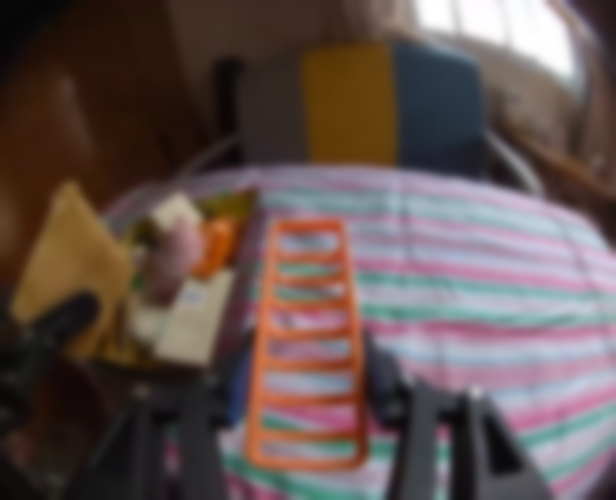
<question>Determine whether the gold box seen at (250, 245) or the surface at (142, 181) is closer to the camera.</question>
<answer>gold box seen at (250, 245)</answer>
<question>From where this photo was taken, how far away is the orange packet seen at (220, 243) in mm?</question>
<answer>238</answer>
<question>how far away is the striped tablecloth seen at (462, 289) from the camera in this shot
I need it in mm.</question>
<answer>221</answer>
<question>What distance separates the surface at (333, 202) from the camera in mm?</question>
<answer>371</answer>
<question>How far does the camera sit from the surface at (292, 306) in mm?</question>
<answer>130</answer>
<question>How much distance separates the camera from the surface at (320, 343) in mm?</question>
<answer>206</answer>
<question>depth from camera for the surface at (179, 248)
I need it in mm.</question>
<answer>201</answer>
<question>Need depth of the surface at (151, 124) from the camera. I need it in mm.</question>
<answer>942</answer>
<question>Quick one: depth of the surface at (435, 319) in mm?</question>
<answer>204</answer>
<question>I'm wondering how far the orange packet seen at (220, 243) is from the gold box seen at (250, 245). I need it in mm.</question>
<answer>40</answer>
